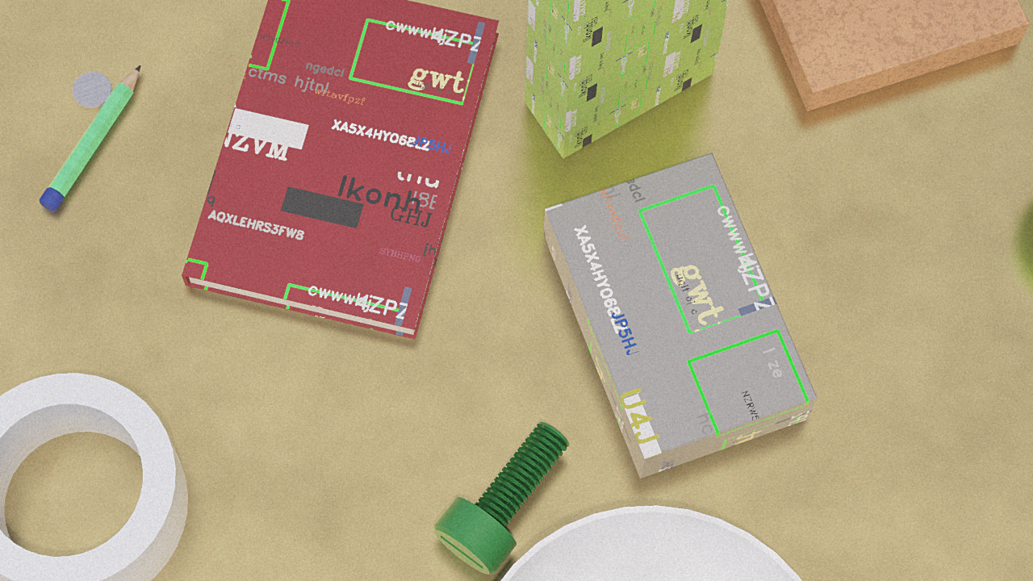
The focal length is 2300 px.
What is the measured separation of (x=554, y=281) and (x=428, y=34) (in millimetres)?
150

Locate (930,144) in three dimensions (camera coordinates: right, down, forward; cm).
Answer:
(22.0, -7.8, 121.8)

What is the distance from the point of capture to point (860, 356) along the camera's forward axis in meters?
1.177

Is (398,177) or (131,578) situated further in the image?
(398,177)

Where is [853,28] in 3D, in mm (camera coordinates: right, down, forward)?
(178, -138, 1213)

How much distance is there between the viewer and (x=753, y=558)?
109.1 cm

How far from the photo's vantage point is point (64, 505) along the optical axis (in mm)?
1146

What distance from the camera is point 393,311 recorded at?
1166 millimetres

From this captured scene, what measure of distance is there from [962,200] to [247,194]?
0.374m

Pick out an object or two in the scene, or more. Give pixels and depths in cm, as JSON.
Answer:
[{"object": "coin", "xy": [91, 89], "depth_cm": 122.2}, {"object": "box", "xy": [678, 315], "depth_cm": 114.4}]

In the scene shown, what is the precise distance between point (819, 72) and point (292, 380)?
0.319 metres

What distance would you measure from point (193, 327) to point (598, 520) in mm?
242

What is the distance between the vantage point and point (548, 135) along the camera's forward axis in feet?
3.984

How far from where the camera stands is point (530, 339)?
117.9 centimetres

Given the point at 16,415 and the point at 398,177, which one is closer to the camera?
the point at 16,415

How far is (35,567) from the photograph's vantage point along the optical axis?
108.7 centimetres

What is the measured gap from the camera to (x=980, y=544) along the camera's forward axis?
114.4 cm
